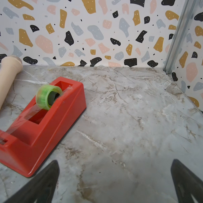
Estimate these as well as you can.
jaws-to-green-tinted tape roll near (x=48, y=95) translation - 4.2 inches to the left; 0.4 inches up; 4.3 inches forward
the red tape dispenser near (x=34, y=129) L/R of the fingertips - left
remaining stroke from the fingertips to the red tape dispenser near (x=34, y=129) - 2.5 inches
